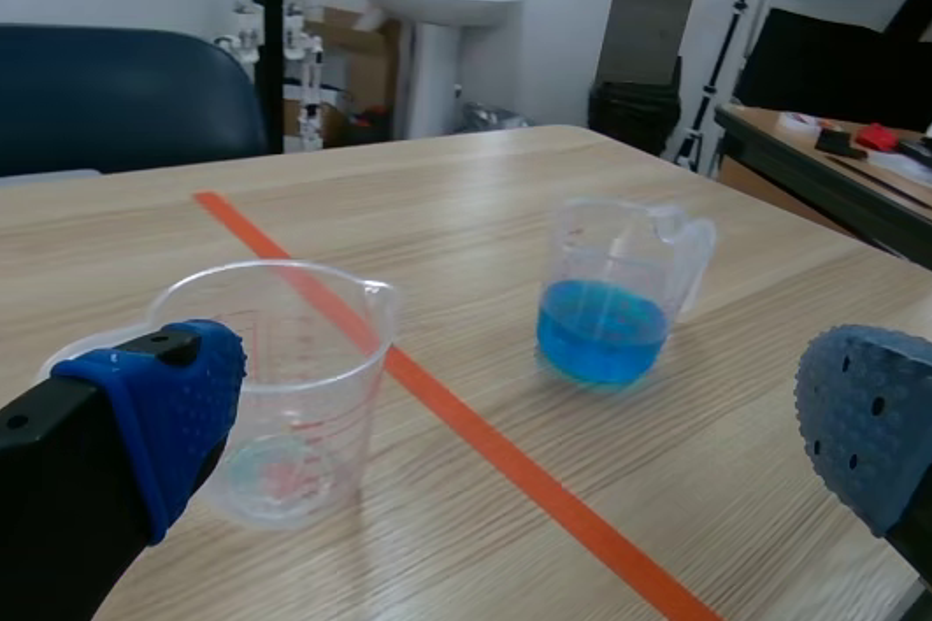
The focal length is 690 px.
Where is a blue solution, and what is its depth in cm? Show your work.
Position in the image: (602, 334)
Endpoints: (539, 313), (657, 352)
Size in pixels = √((657 - 539)² + (352 - 313)²) = 124 px
Physical size ≈ 7.2 cm
Depth = focal length · physical size / size in pixels = 690 · 7.2 / 124 = 40.1 cm
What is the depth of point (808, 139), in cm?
99.0
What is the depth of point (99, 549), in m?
0.082
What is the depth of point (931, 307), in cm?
58.4
